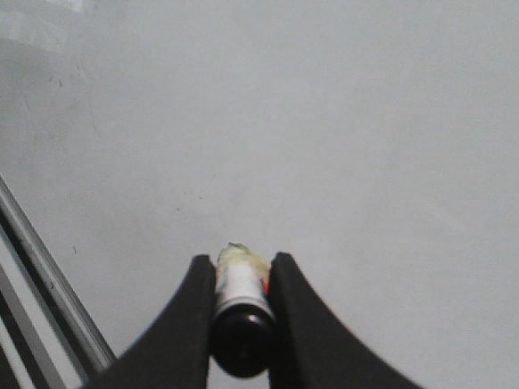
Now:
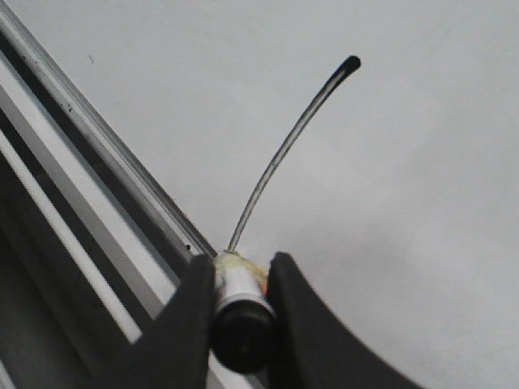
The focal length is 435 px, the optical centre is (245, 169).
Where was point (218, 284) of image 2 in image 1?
on the gripper
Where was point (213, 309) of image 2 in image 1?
on the gripper
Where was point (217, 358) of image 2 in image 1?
on the gripper
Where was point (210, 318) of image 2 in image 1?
on the gripper
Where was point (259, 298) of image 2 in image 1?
on the gripper
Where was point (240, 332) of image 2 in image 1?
on the gripper
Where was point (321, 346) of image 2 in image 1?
on the gripper
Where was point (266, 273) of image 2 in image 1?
on the gripper
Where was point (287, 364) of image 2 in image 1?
on the gripper
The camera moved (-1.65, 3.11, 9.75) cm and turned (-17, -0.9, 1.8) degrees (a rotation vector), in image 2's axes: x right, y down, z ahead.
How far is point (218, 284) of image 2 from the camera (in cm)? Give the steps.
Match in image 1: it moves with the camera, so can't triangulate
Depth ≈ 10.0 cm
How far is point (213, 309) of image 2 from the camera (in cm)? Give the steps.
Match in image 1: it moves with the camera, so can't triangulate
Depth ≈ 9.0 cm
